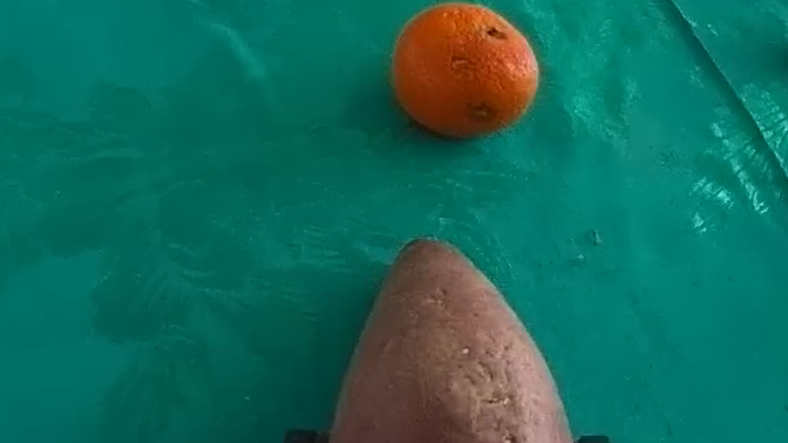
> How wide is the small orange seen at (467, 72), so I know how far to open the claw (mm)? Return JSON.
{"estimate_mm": 33}
